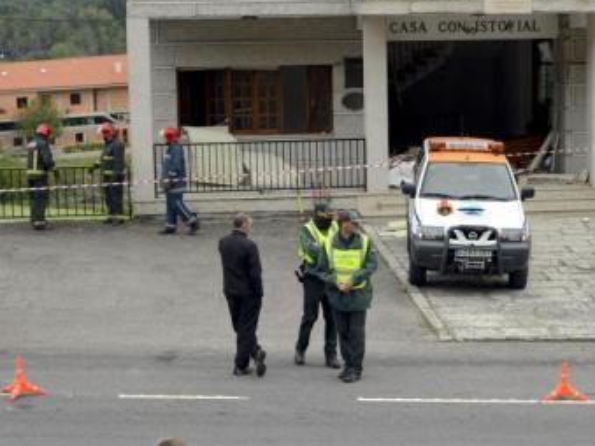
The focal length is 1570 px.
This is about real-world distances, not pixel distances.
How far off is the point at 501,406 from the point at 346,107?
54.6 feet

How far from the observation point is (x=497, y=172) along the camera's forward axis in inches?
948

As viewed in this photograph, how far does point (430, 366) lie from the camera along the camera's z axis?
18.5m

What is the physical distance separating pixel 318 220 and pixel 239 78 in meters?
15.2

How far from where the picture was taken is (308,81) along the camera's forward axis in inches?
1283

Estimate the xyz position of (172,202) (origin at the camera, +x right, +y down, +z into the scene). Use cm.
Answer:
(-216, -35, 2764)

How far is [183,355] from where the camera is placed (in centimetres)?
1887

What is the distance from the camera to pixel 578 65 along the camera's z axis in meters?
32.7

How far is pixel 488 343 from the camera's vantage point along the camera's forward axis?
65.4ft

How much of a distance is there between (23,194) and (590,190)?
36.0 ft

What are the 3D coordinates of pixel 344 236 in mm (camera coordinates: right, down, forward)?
(526, 145, 17340)

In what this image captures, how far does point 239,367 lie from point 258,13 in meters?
14.1

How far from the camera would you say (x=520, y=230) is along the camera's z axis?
22706 millimetres

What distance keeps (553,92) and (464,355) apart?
1562 cm

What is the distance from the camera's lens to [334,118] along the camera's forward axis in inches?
1277

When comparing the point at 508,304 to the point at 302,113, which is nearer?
the point at 508,304

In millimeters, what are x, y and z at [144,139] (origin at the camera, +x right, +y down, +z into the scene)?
(-2930, -1608, 30674)

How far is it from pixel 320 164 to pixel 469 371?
14.0 m

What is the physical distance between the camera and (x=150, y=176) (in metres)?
30.2

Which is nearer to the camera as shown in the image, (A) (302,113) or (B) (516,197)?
(B) (516,197)

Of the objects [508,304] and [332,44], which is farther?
[332,44]
